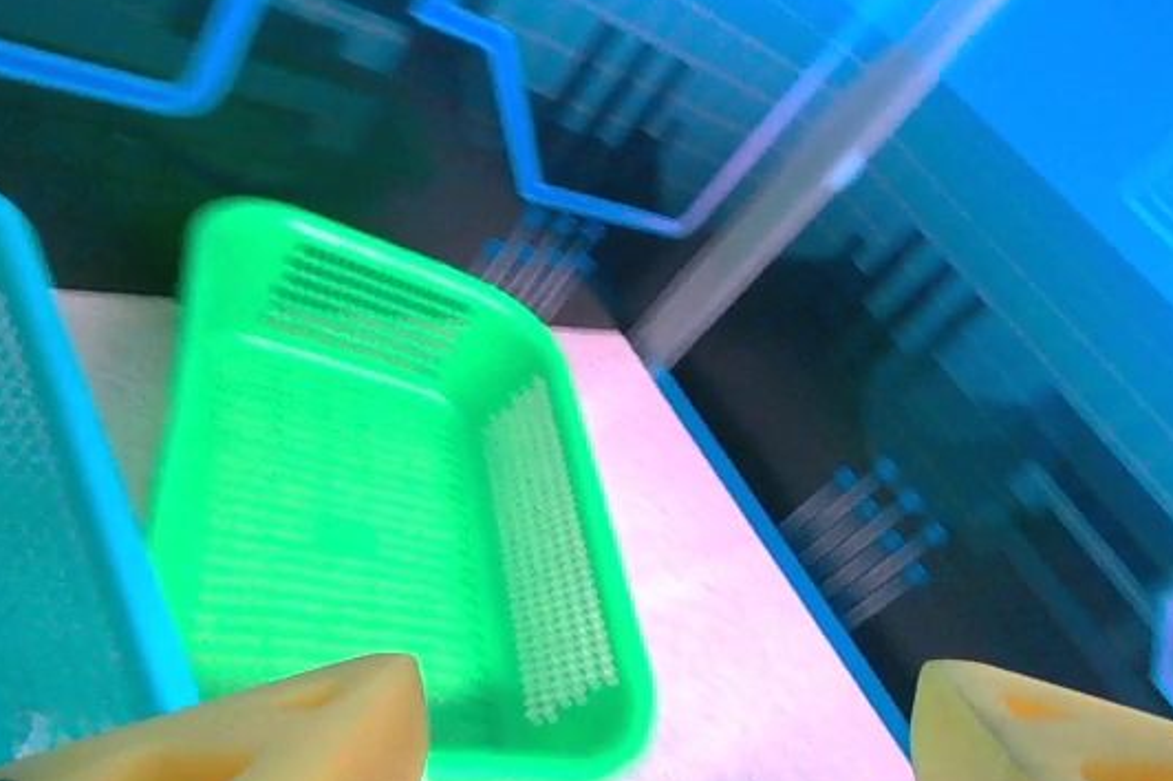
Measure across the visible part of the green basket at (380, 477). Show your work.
True size ≈ 25.8 cm
Edges: (161, 466), (611, 528)
Apparent size = sqrt((611 - 161)^2 + (528 - 466)^2) = 454 px
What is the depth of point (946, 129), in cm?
78.6
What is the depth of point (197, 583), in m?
0.451
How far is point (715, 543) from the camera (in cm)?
79.0
